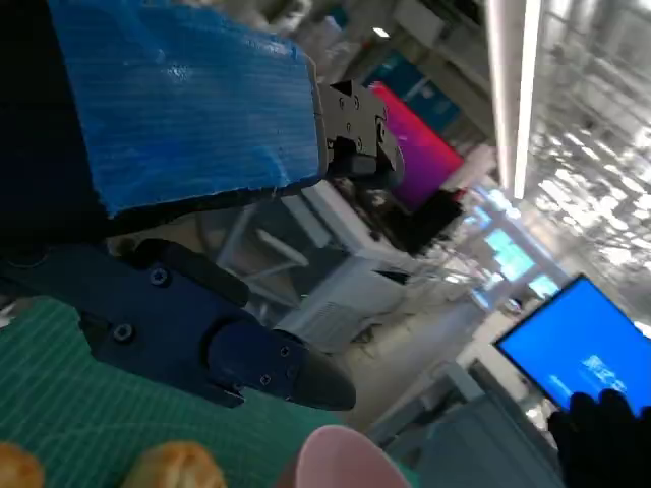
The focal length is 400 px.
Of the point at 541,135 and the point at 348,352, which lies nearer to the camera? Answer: point at 348,352
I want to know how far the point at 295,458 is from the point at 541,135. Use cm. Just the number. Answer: 559
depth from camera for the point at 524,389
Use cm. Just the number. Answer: 153
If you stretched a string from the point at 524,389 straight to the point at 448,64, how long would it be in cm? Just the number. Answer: 507
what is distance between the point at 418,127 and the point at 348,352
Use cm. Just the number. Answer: 151
